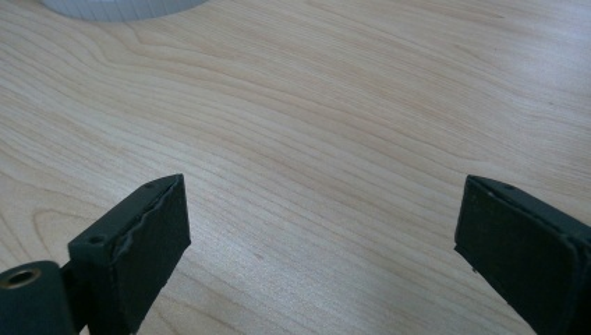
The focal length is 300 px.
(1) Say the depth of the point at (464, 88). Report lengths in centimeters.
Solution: About 18.4 cm from the camera.
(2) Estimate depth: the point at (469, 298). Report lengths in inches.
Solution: It's about 4.6 in away.
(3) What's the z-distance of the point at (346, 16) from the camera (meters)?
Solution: Its depth is about 0.228 m.
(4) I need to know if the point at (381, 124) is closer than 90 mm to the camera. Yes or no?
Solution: No.
